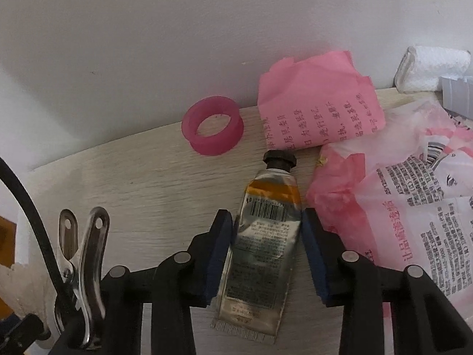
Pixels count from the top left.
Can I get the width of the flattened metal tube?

About 0.032 m.

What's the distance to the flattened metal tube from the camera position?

About 0.103 m.

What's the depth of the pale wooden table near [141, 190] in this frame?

About 0.124 m.

